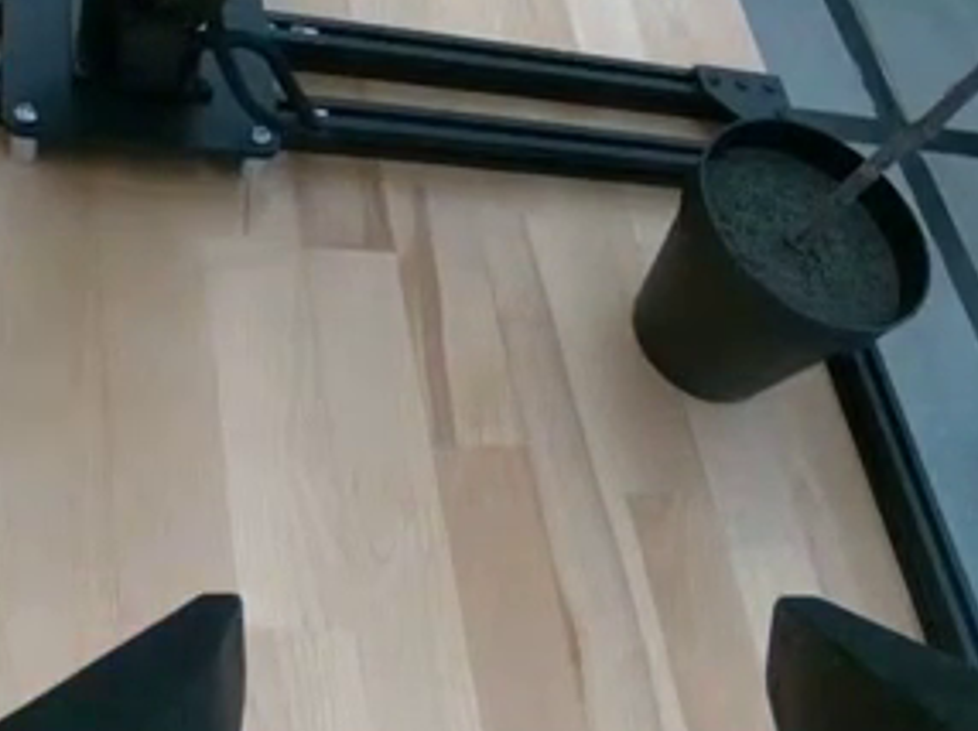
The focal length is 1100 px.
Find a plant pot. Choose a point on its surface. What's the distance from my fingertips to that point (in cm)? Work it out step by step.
Where the fingertips would meet: pixel (514, 652), depth ≈ 10.9 cm
Plant pot: pixel (743, 319), depth ≈ 50.0 cm
Forward = object depth - fingertip depth = 50.0 - 10.9 = 39.1 cm
Right of the fingertips ≈ 14.3 cm
Down from the fingertips ≈ -8.6 cm
Straight-line distance = √(forward² + right² + down²) = √(39.1² + 14.3² + (-8.6)²) = 42.5 cm
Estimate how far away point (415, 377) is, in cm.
52.1
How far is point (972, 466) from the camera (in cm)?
187.7
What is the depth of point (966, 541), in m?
1.794
